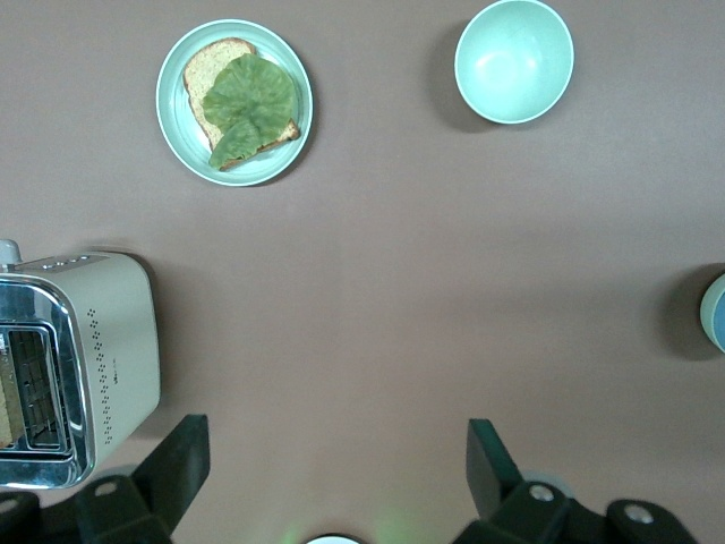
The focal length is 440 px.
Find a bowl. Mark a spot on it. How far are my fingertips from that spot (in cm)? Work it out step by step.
Where the fingertips would meet: pixel (338, 442), depth ≈ 16.4 cm
Bowl: pixel (514, 51), depth ≈ 53.8 cm
Ahead = object depth - fingertip depth = 53.8 - 16.4 = 37.4 cm
Right of the fingertips ≈ 19.4 cm
Down from the fingertips ≈ -34.0 cm
Straight-line distance = sqrt(ahead^2 + right^2 + down^2) = sqrt(37.4^2 + 19.4^2 + (-34.0)^2) = 54.1 cm
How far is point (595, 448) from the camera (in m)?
0.65
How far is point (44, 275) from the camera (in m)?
0.47
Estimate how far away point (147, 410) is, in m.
0.62
